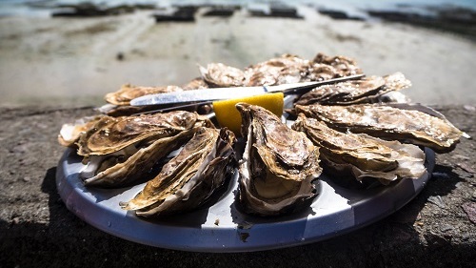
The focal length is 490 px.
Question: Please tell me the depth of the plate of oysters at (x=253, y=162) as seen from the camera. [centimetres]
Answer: Approx. 32.3 cm

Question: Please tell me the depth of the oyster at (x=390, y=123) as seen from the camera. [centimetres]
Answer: Approx. 36.8 cm

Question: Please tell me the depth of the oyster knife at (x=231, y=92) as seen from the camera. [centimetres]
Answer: Approx. 40.4 cm

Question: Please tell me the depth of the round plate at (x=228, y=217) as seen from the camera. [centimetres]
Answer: Approx. 31.1 cm

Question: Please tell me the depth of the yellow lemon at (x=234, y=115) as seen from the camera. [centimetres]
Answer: Approx. 38.3 cm

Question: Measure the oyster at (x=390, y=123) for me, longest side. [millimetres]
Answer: Approx. 130 mm

